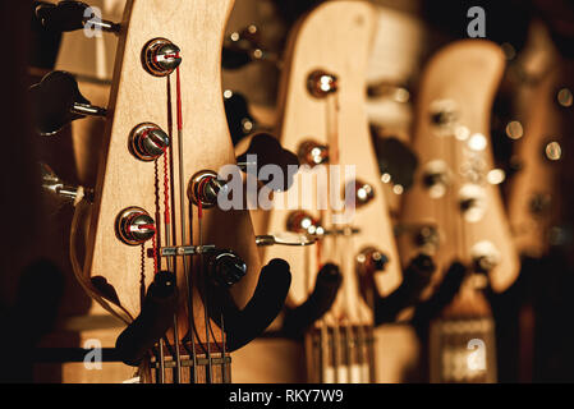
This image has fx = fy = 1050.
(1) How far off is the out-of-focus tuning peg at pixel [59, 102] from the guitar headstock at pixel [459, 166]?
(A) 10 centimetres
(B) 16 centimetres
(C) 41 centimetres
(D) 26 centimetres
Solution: (C)
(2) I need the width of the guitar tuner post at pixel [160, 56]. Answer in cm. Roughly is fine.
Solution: 2 centimetres.
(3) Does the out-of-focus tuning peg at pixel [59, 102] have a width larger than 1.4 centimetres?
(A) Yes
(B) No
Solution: (A)
